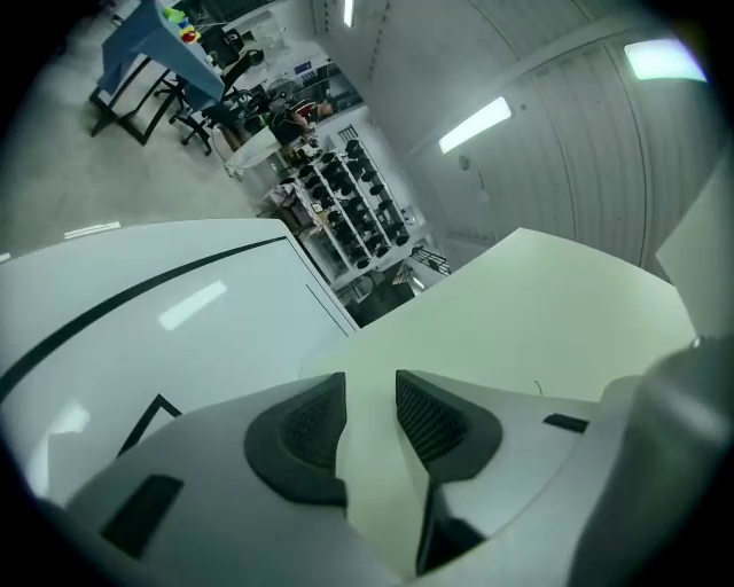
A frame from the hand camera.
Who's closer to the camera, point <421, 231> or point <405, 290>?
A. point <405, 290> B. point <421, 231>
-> A.
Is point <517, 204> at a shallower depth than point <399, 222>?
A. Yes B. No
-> A.
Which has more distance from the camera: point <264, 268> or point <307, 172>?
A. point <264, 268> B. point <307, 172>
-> B.
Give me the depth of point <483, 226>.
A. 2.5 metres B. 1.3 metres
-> A.
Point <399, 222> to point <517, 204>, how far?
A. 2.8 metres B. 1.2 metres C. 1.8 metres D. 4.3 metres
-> C.
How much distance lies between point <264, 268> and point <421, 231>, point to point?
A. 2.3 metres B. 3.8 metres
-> B.
